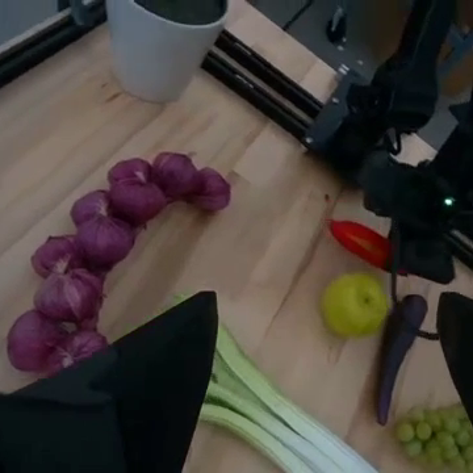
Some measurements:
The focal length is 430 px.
[request] On which side, left or right, of the fingers is the red onions at (108, 250)?
[reply] left
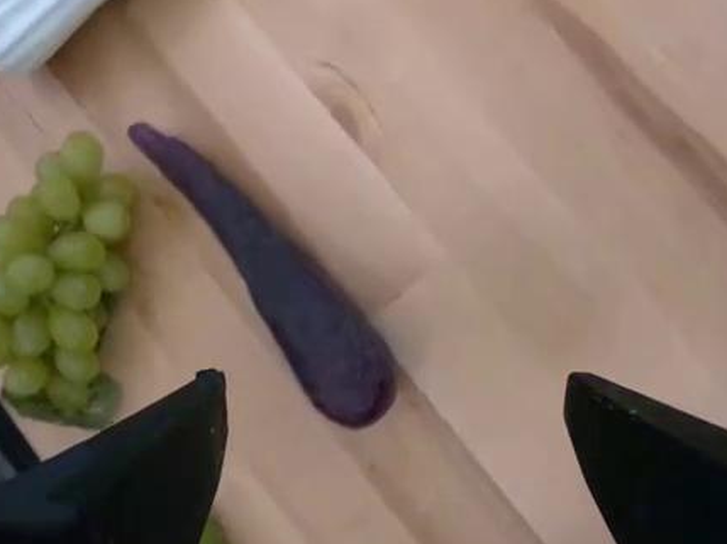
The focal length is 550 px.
[request] On which side, left or right, of the fingers is the leek at (9, 21)?
[reply] left
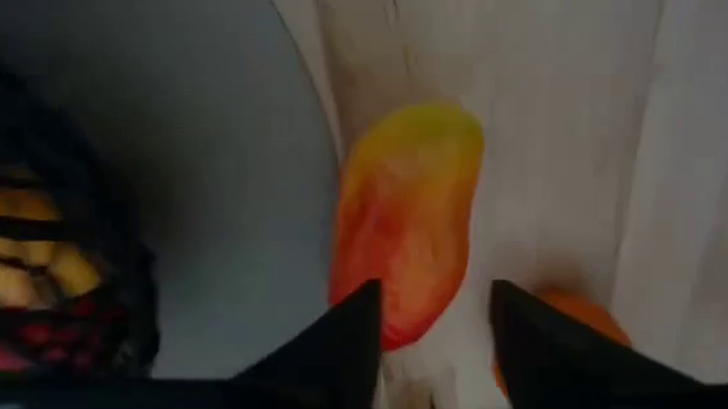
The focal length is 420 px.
[request] On which side, left or right, of the fingers is the red-yellow fruit at (403, 225)?
[reply] left
